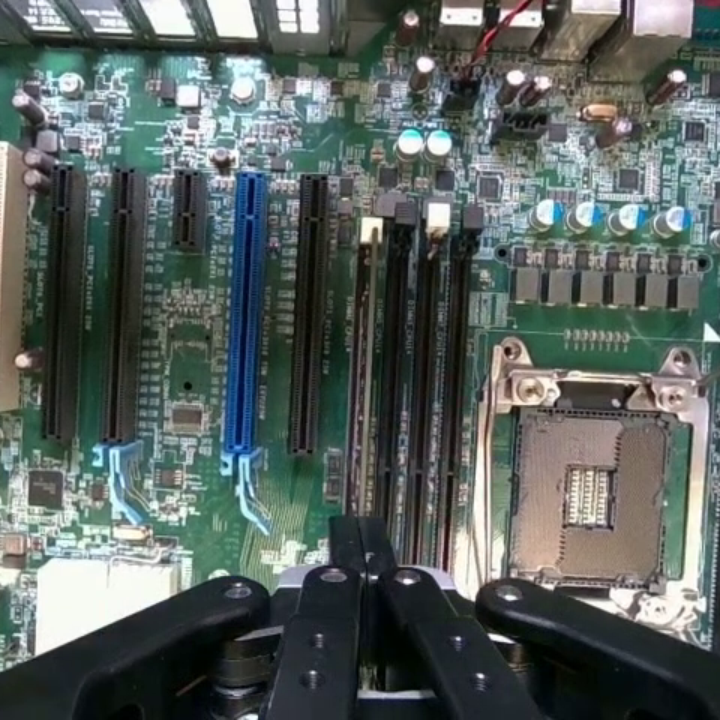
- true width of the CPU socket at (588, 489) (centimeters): 4.9
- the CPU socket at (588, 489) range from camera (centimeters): 19.4
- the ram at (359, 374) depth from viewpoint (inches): 7.7
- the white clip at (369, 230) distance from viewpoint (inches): 6.9
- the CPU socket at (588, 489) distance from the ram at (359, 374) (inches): 3.4
